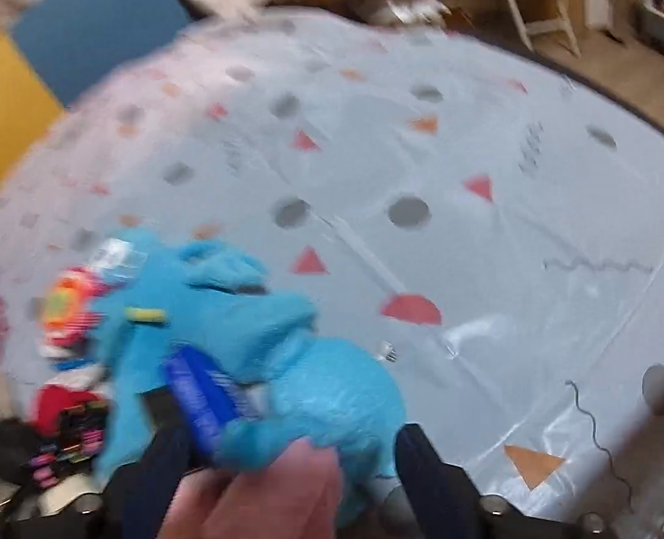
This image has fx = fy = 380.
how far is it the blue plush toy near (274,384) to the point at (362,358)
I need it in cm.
4.1 cm

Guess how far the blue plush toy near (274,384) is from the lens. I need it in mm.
149 mm

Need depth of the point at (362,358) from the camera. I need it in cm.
16.3 cm

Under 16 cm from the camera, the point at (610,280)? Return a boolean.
False

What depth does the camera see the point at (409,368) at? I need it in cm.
20.3 cm

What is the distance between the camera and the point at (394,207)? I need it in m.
0.273 m

